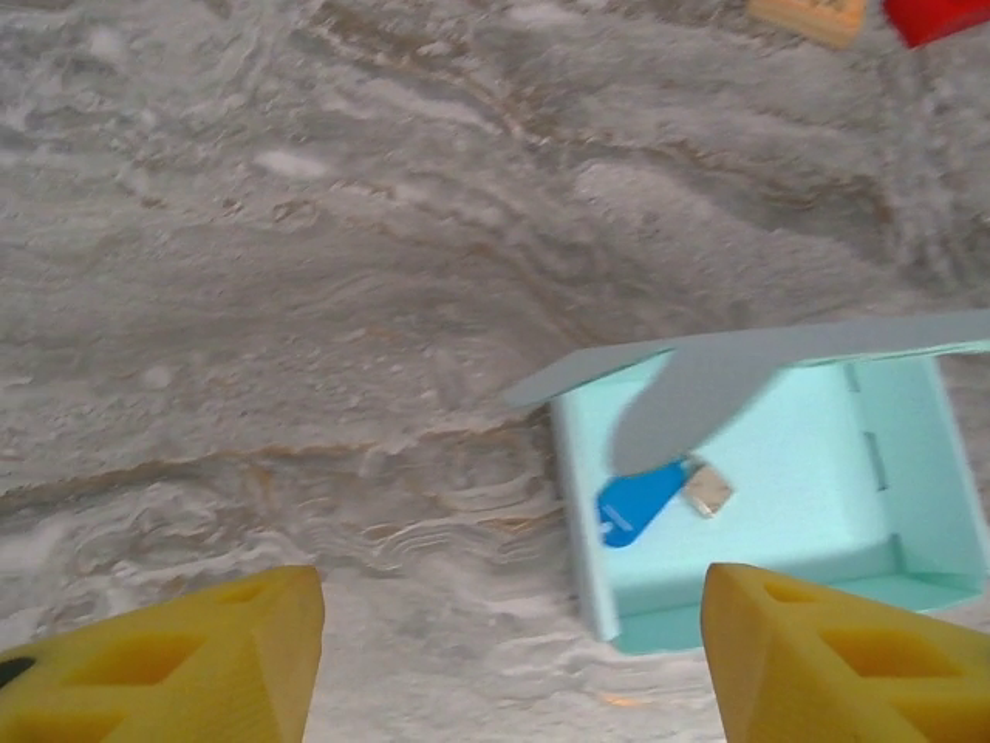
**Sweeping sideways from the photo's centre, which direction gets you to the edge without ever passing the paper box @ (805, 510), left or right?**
Left.

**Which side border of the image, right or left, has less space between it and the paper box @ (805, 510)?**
Right.

